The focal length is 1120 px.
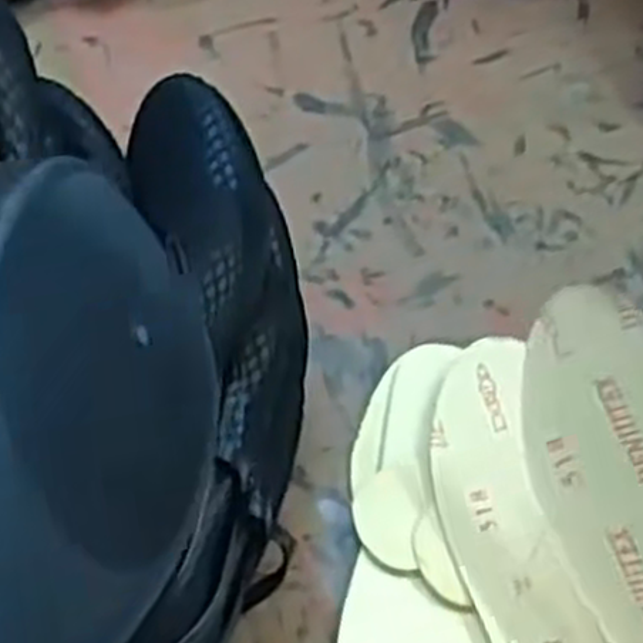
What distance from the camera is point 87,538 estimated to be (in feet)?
0.714

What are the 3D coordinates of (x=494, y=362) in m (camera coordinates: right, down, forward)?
(0.081, 0.019, 0.520)

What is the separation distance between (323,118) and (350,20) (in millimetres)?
83

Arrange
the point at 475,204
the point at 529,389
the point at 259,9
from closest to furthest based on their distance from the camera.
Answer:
1. the point at 529,389
2. the point at 475,204
3. the point at 259,9

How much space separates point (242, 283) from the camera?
0.443 meters

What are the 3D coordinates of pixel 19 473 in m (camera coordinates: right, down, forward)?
(-0.055, 0.028, 0.202)

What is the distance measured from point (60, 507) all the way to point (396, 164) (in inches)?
17.51

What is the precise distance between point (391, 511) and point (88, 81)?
341mm

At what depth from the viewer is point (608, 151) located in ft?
2.070

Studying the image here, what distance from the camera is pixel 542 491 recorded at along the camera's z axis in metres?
0.444

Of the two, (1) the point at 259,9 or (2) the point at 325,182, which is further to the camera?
(1) the point at 259,9

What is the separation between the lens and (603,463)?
0.432 meters

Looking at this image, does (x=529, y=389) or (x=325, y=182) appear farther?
(x=325, y=182)

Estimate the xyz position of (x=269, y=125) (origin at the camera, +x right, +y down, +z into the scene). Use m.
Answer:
(-0.030, -0.112, 0.648)

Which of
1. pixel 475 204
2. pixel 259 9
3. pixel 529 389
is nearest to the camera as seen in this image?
pixel 529 389

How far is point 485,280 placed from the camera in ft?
1.890

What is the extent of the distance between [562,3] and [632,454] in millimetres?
378

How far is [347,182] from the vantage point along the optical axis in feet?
2.034

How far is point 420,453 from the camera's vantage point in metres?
0.503

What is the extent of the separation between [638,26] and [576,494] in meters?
0.362

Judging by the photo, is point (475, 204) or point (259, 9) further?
point (259, 9)

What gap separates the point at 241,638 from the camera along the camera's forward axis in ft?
1.558

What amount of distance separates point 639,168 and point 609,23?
11.9 cm
